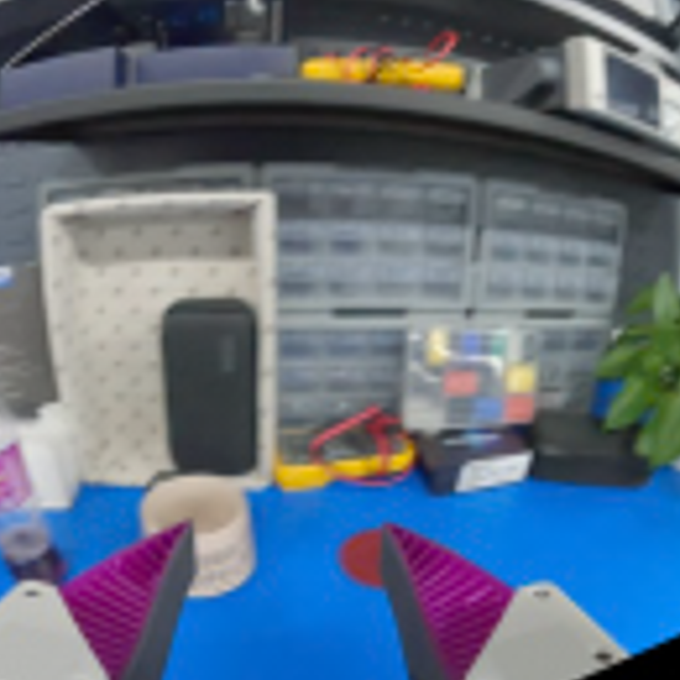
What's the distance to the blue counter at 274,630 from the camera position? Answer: Roughly 34.1 cm
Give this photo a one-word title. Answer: Workbench
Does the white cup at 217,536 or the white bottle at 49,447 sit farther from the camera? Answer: The white bottle
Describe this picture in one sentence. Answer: A gripper with purple ribbed fingers reaches over a blue work surface holding a beige round container, a red disc, a yellow device with red leads and a leafy plant, with clear drawer units behind.
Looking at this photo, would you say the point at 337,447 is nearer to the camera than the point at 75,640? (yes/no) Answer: No
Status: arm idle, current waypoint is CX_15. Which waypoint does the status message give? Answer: The status message gives the current waypoint as CX_15.
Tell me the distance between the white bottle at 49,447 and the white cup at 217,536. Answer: Roughly 24.0 cm
